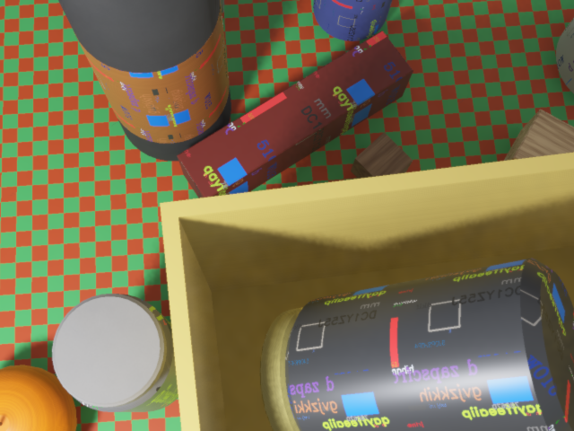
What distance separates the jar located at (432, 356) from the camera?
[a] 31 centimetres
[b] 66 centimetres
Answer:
[a]
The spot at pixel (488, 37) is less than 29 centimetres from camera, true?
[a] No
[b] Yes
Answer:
[a]
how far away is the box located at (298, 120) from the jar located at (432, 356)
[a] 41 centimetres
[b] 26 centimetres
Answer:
[b]
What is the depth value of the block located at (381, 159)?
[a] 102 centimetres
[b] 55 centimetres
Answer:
[b]
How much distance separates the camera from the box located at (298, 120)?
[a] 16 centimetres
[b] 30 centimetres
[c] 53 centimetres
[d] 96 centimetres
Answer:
[c]
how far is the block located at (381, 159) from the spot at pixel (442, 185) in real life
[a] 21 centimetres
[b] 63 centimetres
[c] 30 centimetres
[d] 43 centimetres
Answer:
[a]
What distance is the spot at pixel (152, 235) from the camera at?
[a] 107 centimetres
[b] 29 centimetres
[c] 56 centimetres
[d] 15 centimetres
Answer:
[c]
